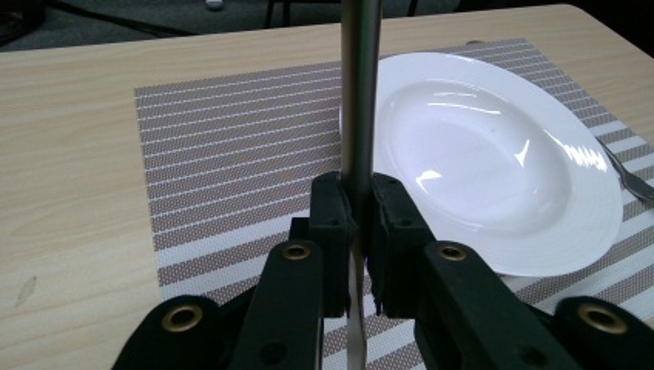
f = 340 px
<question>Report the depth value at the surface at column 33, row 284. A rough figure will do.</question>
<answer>0.18 m</answer>
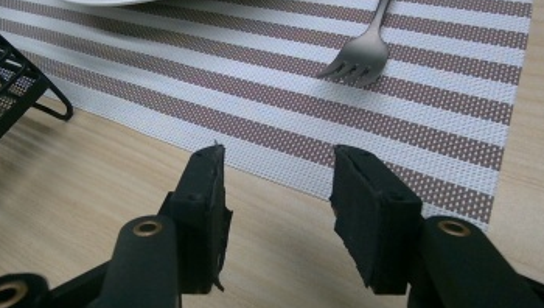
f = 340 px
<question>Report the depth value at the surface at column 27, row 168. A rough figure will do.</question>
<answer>0.17 m</answer>
